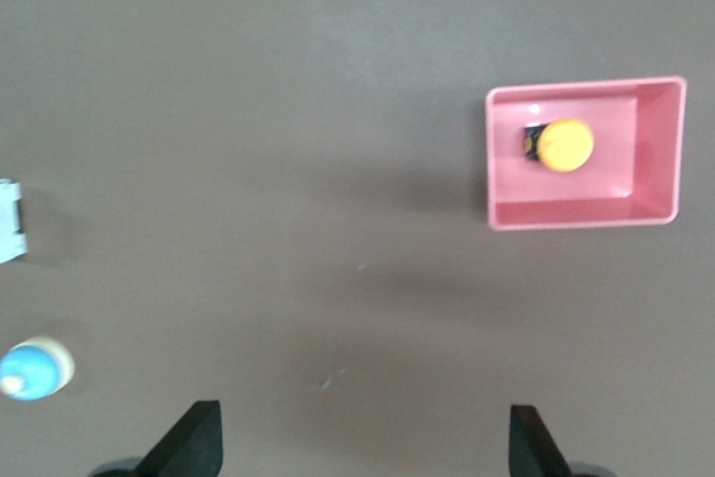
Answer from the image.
**Question:** My fingers vs the yellow button: how far apart, left to right in cm? Round it.
**Answer:** 13 right

**Question:** Could you estimate how far the pink bin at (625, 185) is from the camera in cm? Round it. Digits only.
**Answer:** 44

**Question:** To grab the pink bin, do I steer left or right?
**Answer:** right

**Question:** Forward gap along the gripper's pointing direction between gripper tips and the yellow button in cm? Round it. Digits only.
**Answer:** 21

